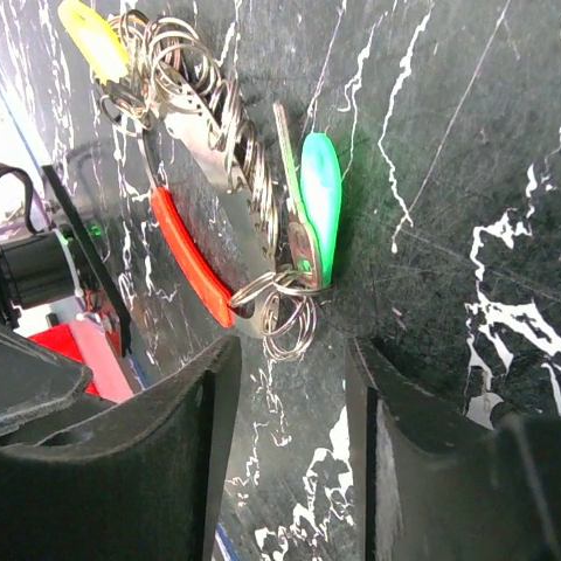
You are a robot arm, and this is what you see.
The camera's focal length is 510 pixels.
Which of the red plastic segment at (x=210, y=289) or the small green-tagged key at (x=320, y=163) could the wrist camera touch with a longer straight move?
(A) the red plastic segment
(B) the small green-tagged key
(A) the red plastic segment
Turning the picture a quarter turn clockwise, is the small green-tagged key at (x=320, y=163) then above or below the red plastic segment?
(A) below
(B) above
(A) below
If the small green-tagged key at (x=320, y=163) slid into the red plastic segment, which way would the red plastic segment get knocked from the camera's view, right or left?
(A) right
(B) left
(B) left
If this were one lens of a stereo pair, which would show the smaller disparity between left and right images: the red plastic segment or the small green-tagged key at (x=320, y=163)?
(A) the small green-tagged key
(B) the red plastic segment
(B) the red plastic segment
